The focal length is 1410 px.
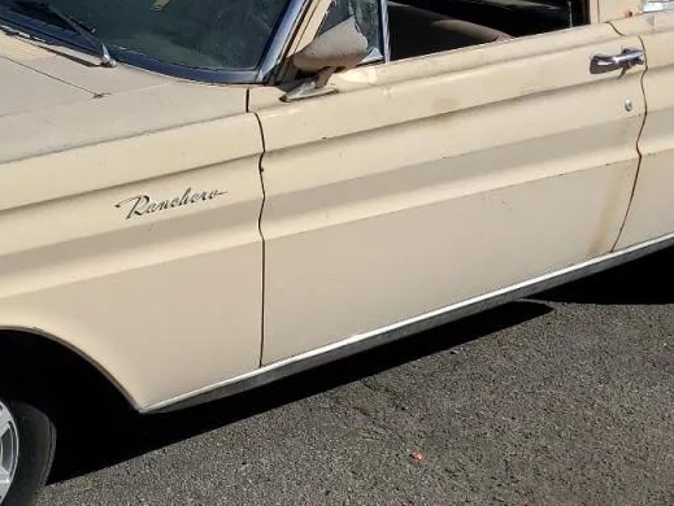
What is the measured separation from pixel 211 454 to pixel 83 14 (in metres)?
1.32

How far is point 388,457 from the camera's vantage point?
4167 millimetres

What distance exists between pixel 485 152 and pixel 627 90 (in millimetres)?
619

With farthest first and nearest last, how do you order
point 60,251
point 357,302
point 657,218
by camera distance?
point 657,218 > point 357,302 > point 60,251

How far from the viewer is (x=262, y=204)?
11.6 ft

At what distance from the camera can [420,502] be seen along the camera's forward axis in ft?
13.0

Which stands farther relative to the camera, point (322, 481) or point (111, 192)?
point (322, 481)

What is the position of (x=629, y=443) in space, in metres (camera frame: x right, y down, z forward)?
(0.88, 0.58, 4.38)

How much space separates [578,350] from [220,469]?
59.8 inches

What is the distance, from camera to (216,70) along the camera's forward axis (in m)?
3.64

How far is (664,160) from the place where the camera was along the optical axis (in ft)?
15.2

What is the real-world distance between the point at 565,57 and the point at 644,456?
120 centimetres

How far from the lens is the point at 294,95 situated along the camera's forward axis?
360 cm

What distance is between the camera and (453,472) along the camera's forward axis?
4116 millimetres

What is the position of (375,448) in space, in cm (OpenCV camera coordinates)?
(11, 58, 421)

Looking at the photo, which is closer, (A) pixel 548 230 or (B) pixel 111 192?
(B) pixel 111 192

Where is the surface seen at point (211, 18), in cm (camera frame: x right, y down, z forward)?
(-34, -63, 382)

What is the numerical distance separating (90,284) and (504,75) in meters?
1.44

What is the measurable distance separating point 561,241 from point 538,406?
0.53 meters

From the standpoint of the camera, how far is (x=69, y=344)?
3.27m

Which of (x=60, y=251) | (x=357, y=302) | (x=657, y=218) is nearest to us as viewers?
(x=60, y=251)

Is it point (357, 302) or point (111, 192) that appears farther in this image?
point (357, 302)

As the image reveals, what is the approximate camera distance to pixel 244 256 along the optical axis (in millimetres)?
3553
